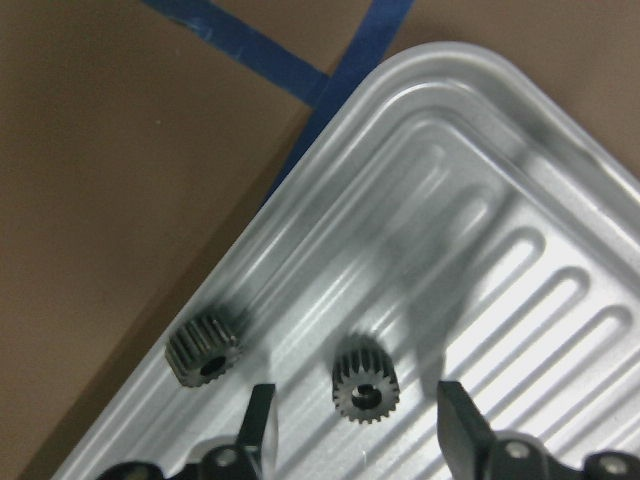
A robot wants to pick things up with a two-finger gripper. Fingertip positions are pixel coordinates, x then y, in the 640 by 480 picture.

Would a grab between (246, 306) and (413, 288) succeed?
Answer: No

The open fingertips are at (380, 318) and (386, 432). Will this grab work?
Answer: Yes

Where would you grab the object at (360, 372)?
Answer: [[302, 381], [428, 375]]

